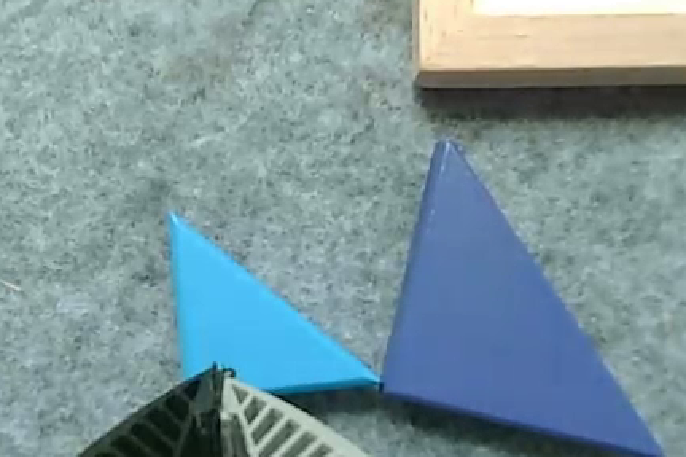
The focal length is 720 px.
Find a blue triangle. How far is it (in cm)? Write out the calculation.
Pixel: (487, 344)
Endpoints: (408, 397), (557, 296)
Size in the image = sqrt((557 - 408)**2 + (397 - 296)**2) = 180 px
Real size ~ 3.0 cm
Distance = focal length * real size / size in the image = 720 * 3.0 / 180 = 12.0 cm
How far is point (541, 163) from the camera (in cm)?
13.3
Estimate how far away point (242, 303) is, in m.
0.127
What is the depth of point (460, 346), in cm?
12.3
